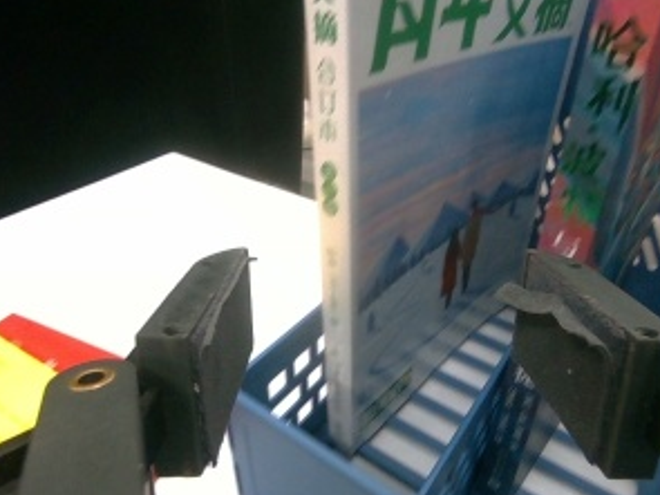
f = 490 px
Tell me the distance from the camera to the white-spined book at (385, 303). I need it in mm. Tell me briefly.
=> Roughly 226 mm from the viewpoint.
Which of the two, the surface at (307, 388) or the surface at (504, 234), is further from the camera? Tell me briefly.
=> My answer is the surface at (504, 234).
